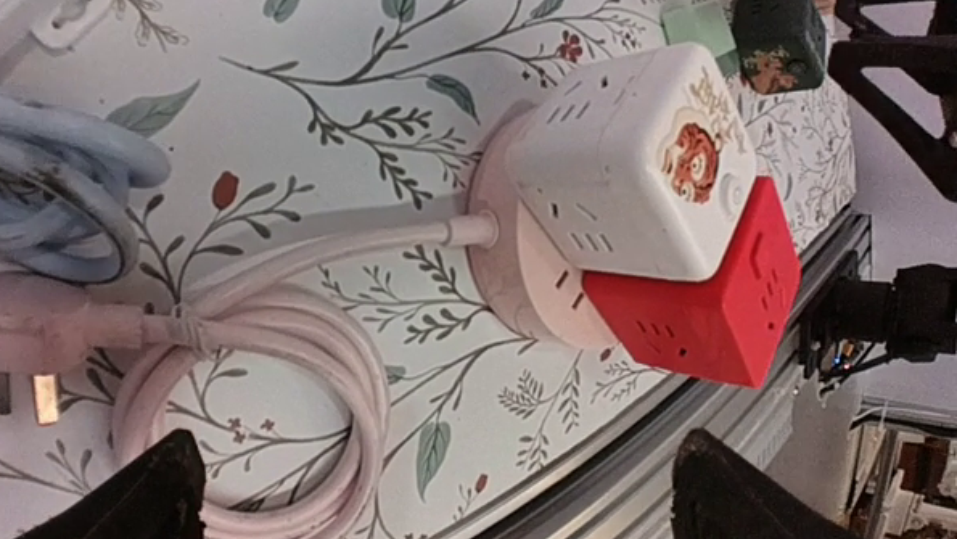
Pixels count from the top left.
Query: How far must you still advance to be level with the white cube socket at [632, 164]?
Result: 0.061 meters
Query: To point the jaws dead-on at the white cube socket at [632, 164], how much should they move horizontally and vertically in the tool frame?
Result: 0.049 meters to the right / 0.037 meters up
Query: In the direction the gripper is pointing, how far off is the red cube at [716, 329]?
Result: 0.063 meters
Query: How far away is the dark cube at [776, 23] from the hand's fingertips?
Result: 0.347 meters
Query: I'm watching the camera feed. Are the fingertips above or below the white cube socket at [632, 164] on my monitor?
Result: below
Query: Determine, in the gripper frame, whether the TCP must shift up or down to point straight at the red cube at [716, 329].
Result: down
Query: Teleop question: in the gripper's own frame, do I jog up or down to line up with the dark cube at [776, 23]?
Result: up
